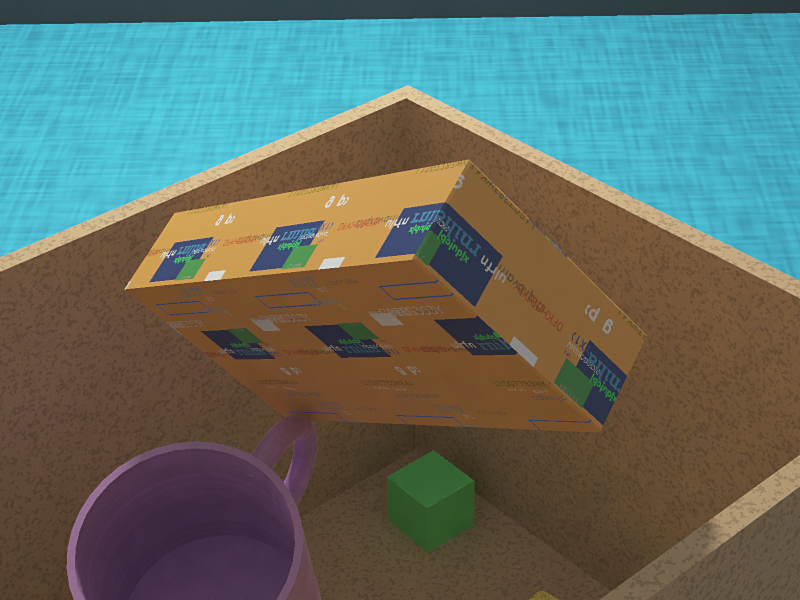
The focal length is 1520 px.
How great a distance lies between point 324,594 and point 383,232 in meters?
0.33

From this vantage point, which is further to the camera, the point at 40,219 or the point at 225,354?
the point at 40,219

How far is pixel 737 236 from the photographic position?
39.99 inches

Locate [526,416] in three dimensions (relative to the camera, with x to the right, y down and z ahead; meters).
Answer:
(0.042, 0.039, 0.502)

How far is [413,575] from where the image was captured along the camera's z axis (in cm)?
76.2

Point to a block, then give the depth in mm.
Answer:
[430, 500], 760 mm

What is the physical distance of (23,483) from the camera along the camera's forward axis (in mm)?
659

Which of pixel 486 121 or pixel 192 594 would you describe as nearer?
pixel 192 594

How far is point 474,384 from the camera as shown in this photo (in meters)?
0.50

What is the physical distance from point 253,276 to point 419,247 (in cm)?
9.0

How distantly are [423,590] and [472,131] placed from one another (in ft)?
0.76

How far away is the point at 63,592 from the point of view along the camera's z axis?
27.73 inches

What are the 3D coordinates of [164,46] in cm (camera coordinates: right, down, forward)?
(-19.8, -21.4, 128.0)

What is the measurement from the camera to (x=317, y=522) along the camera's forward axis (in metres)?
0.80

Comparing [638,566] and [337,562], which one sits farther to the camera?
[337,562]

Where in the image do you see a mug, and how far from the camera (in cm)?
(199, 524), 63.6 cm

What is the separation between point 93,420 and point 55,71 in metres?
0.64

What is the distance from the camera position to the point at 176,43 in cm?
128.4

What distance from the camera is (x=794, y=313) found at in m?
0.58
